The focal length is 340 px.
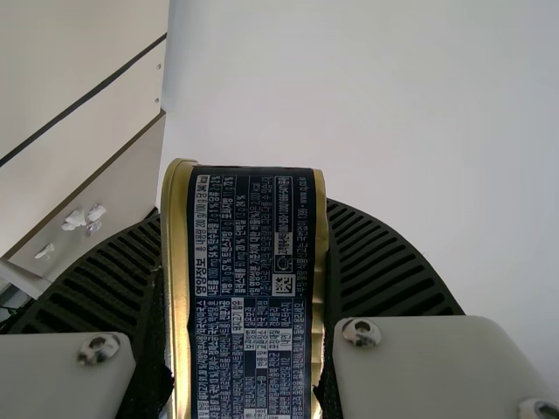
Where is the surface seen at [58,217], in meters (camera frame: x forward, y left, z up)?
(0.760, 0.497, -0.031)

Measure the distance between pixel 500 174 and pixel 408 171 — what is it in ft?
0.549

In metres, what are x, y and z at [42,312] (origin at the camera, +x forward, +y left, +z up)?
(0.077, 0.055, -0.025)

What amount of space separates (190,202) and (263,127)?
27.94 inches

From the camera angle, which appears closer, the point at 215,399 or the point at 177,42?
the point at 215,399

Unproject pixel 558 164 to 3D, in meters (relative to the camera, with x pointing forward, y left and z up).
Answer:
(0.604, -0.499, 0.071)

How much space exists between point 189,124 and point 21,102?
408mm

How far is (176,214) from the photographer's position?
0.100 meters

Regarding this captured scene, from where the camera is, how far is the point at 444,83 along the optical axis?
57.7cm

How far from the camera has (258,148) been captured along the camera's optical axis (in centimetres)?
84.5

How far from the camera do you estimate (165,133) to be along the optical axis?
3.080 ft

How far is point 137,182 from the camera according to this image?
3.288ft

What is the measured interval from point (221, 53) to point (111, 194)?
0.478 m

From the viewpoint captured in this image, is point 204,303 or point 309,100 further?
point 309,100

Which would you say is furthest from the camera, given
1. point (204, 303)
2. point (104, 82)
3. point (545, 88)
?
point (104, 82)

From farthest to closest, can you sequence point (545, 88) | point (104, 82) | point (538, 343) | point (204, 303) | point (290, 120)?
point (538, 343) → point (290, 120) → point (104, 82) → point (545, 88) → point (204, 303)

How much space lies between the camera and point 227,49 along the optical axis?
70.5cm

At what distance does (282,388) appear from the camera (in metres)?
0.104

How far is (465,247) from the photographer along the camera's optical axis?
79.4 centimetres

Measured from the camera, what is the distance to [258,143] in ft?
2.720

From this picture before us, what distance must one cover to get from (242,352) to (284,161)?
0.756m

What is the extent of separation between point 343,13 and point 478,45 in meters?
0.216

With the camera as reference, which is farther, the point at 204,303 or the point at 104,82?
the point at 104,82
